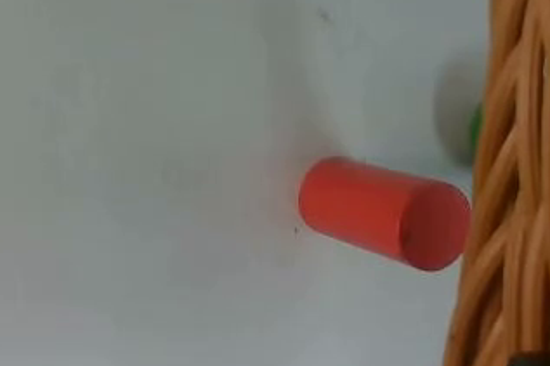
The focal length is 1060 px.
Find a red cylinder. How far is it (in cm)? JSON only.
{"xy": [386, 212], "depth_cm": 34.6}
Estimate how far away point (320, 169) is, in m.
0.388
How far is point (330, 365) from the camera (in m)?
0.404
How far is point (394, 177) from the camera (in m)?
0.357
